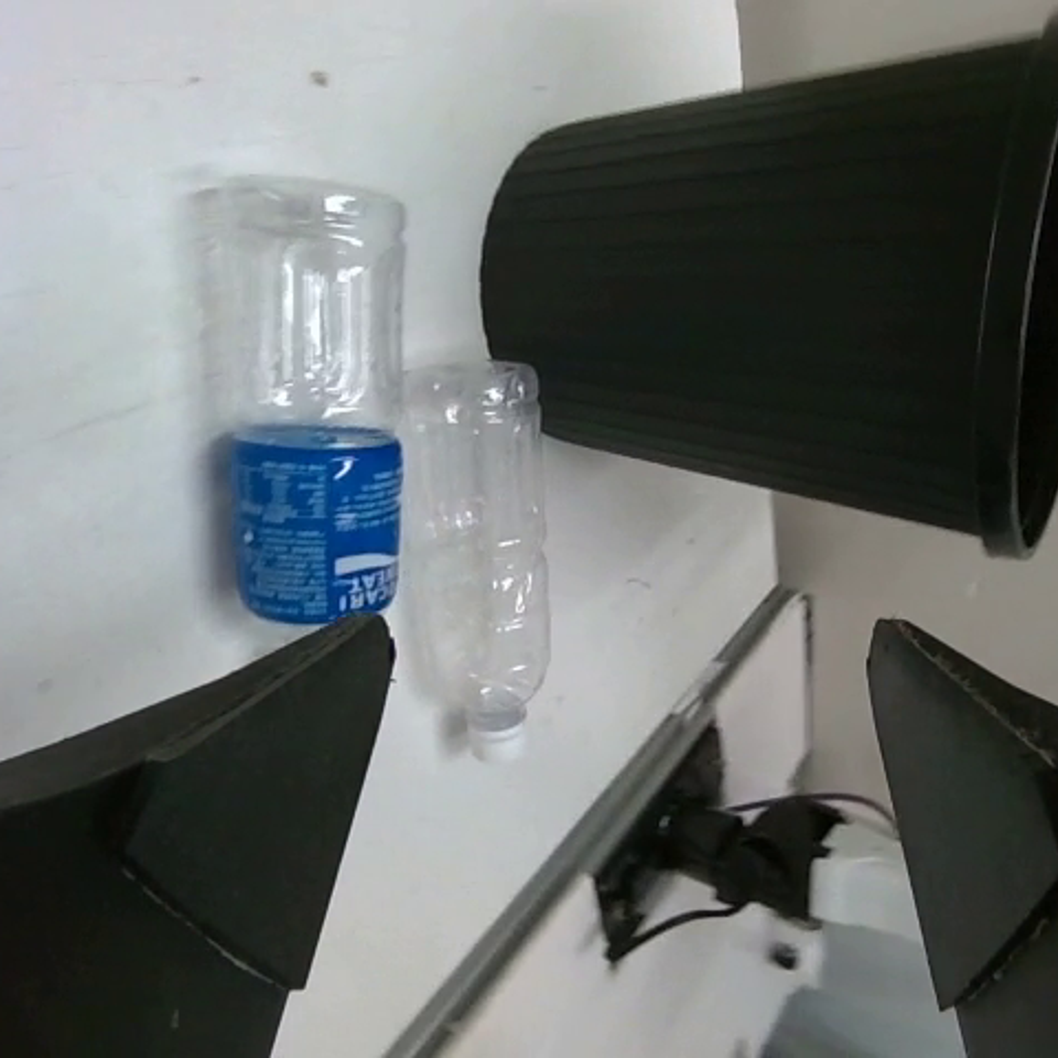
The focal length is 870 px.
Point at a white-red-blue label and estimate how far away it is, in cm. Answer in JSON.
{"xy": [316, 490], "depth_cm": 31.7}
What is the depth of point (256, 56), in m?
0.327
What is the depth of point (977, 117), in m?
0.306
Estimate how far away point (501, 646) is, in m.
0.439
